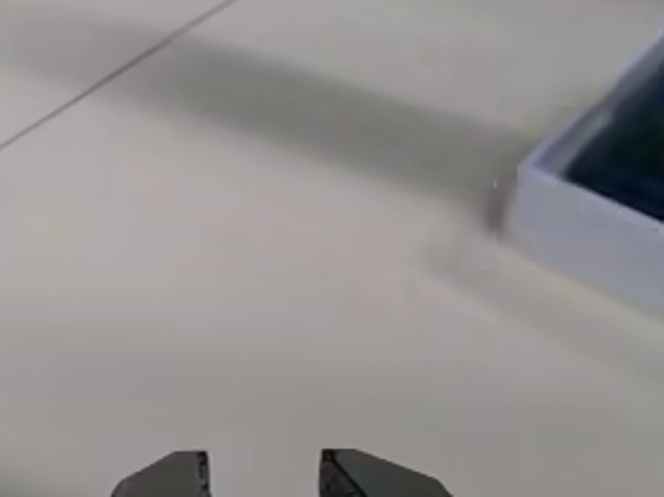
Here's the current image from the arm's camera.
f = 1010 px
farther from camera (pixel (100, 21) vs pixel (236, 148)): pixel (100, 21)
nearest to cam (pixel (485, 356)|pixel (274, 62)): pixel (485, 356)
depth reading for pixel (652, 252): 0.218 m
measured distance pixel (485, 356) to pixel (236, 148): 0.087 m
estimated depth of pixel (295, 166): 0.257 m
